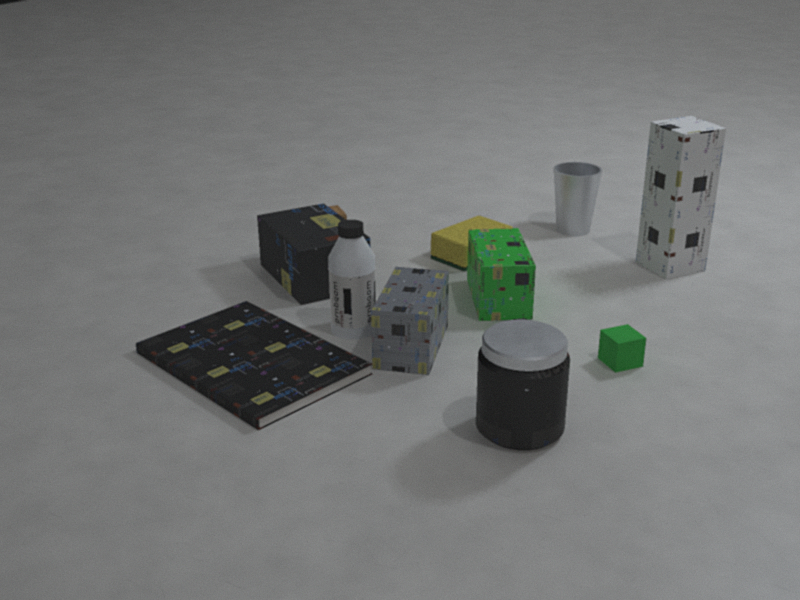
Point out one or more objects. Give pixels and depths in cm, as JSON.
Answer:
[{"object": "book", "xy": [254, 363], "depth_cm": 106.1}]

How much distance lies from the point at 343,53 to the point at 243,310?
1676 millimetres

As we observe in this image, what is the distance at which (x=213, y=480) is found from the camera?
0.89 m

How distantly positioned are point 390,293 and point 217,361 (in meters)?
0.21

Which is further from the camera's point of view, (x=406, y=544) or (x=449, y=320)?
(x=449, y=320)

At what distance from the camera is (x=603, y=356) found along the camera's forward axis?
1082 millimetres

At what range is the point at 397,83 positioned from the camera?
235.7 cm

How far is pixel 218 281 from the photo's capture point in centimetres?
129.4

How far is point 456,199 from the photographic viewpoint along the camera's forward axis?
62.44 inches

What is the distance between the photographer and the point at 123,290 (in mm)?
1269

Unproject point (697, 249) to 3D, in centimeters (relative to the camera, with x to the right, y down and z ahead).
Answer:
(40.3, -6.8, 129.1)

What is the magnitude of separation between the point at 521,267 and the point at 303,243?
0.28 meters

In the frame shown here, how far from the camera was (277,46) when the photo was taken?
2.80 metres

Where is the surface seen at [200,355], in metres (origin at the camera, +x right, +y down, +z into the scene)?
(-0.226, 0.063, 1.079)

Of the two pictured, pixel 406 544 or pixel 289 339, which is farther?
pixel 289 339

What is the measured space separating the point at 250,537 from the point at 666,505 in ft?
1.21

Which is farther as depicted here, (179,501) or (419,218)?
(419,218)

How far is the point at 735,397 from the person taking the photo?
1015 mm
